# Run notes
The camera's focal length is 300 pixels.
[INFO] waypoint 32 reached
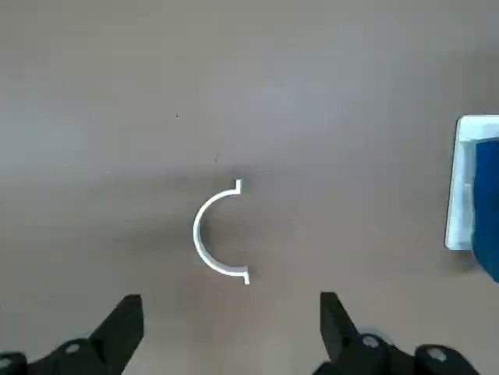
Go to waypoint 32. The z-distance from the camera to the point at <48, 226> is 0.566 metres.
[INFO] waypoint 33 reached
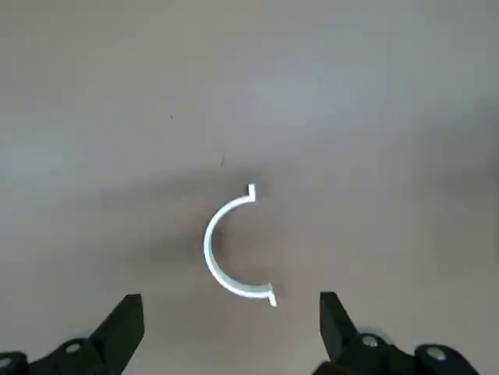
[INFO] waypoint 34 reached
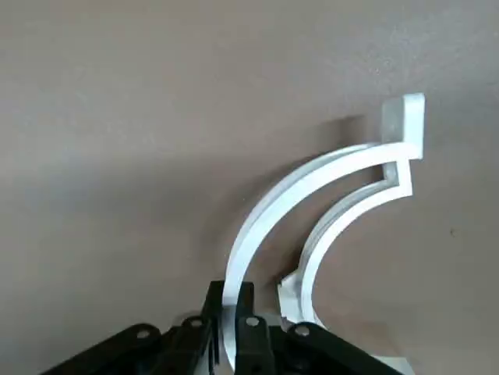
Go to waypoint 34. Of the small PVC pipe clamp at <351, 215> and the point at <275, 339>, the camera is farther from the small PVC pipe clamp at <351, 215>.
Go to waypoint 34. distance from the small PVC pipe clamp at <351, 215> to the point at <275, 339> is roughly 0.076 metres
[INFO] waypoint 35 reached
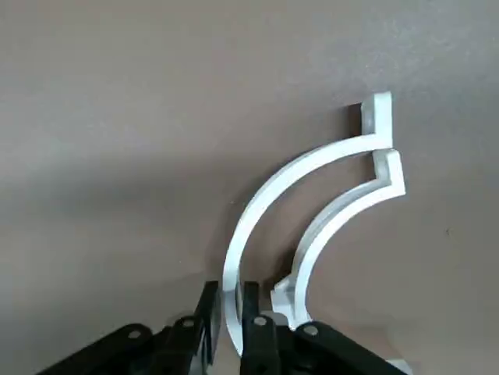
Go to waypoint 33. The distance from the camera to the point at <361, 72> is 0.429 metres.
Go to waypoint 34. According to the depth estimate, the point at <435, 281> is 0.175 metres from the camera.
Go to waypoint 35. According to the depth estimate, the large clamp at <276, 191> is 0.148 metres from the camera.
